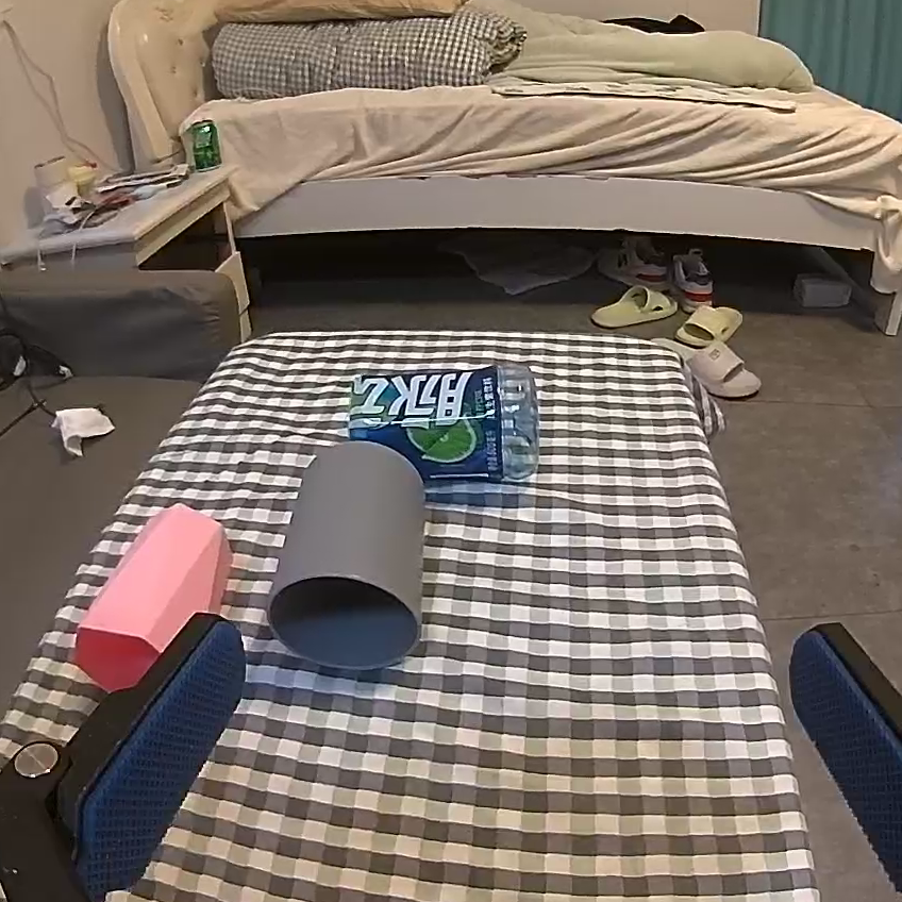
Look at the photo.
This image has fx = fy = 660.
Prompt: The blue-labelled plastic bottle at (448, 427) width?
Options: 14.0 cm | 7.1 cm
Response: 7.1 cm

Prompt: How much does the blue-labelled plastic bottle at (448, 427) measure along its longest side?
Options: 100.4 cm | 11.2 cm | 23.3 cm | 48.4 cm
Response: 11.2 cm

